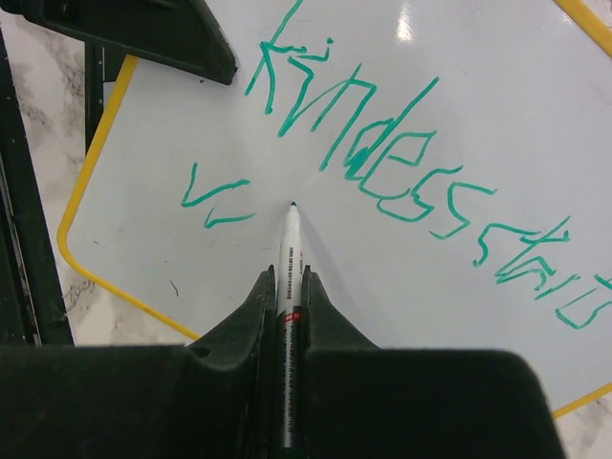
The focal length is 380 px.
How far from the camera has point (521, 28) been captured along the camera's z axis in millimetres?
154

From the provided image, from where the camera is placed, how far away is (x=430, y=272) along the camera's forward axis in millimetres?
215

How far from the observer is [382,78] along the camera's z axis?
170mm

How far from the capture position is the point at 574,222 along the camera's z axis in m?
0.191

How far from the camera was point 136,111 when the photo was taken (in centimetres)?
19.1

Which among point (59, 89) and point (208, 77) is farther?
point (59, 89)

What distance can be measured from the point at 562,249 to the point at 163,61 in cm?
22.1

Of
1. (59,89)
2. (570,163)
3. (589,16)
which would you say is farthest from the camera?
(59,89)

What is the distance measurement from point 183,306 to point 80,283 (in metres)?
0.132

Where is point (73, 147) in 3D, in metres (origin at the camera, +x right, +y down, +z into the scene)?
(-0.215, -0.077, 0.339)

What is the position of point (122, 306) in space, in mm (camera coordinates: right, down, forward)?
(-160, 64, 320)

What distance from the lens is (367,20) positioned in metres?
0.159

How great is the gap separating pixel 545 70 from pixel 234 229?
0.170 m

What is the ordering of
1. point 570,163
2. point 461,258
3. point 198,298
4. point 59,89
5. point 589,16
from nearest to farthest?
1. point 589,16
2. point 570,163
3. point 461,258
4. point 198,298
5. point 59,89

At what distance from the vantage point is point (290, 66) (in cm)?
17.2

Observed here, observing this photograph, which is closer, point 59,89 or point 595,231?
point 595,231

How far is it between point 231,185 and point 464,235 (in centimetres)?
12.9

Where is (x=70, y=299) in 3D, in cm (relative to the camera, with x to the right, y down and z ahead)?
(-20.5, 5.8, 31.9)

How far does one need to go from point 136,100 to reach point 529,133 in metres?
0.192

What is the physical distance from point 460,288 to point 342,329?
0.152 meters

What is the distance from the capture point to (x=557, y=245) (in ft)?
0.651

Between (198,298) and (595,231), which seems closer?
(595,231)

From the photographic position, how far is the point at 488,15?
0.503 ft
